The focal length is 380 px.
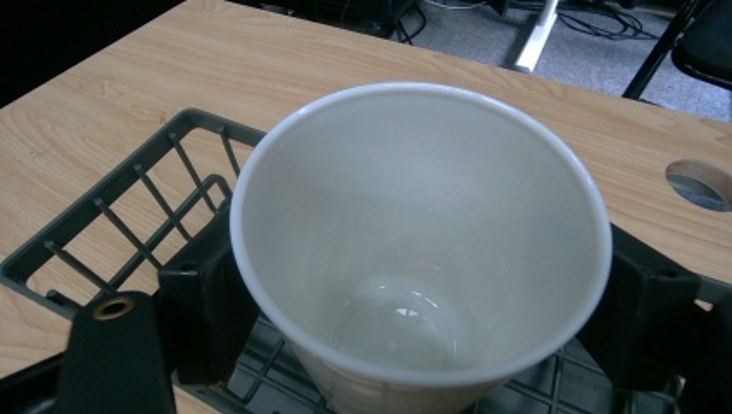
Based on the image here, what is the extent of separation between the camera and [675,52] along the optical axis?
2.363 feet

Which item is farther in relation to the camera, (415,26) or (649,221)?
(415,26)

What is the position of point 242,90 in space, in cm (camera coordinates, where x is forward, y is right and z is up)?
(34.2, -11.2, 10.6)

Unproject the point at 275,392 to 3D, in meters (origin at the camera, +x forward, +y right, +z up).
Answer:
(0.171, -0.041, -0.085)

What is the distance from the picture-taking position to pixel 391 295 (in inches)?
5.58

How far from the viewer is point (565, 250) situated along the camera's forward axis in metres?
0.075

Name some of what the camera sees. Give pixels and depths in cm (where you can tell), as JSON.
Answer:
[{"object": "cup", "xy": [423, 225], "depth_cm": 11.5}, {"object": "basket", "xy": [130, 214]}]

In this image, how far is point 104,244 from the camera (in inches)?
9.55

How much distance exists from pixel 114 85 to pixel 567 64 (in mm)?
1528

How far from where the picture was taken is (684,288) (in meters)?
0.064

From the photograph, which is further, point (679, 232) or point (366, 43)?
point (366, 43)

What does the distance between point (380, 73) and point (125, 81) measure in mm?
242

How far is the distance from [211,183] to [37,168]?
0.639 feet

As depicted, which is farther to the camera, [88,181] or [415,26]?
[415,26]

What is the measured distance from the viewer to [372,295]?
0.141m

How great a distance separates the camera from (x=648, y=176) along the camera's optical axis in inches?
10.74

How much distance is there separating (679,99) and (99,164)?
1653 millimetres

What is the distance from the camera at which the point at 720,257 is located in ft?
0.760
